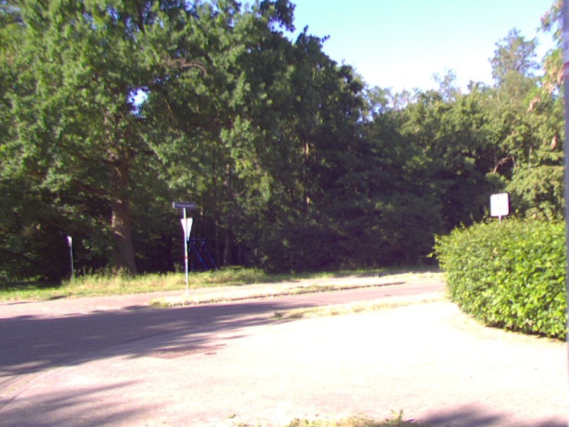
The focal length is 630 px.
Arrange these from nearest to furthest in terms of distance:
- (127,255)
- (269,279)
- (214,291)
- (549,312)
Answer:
(549,312) → (214,291) → (269,279) → (127,255)

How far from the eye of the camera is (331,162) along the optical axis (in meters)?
41.3

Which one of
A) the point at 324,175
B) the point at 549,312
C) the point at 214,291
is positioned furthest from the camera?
the point at 324,175

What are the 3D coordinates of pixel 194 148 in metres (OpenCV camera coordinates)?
(-3.61, -2.54, 26.66)

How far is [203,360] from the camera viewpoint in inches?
352

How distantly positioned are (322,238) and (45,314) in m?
19.2

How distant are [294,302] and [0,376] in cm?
1172

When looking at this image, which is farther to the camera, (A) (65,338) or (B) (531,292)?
(A) (65,338)

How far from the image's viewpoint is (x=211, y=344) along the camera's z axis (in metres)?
10.5

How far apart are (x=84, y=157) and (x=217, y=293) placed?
30.0 feet

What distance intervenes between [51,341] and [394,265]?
1018 inches

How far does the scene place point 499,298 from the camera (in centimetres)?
845

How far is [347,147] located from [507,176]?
13.8 m

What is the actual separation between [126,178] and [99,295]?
33.3ft

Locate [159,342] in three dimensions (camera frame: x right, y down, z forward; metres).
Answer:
(-2.35, 2.38, 12.16)

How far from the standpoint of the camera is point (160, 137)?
26205mm

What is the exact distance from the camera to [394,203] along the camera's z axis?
1458 inches

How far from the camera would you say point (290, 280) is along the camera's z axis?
30.0 meters

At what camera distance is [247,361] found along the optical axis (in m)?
8.47

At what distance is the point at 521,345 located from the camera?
306 inches

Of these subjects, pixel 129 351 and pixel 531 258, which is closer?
pixel 531 258

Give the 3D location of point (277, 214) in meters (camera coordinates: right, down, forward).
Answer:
(-0.48, 0.12, 52.42)

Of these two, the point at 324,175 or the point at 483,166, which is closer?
the point at 324,175
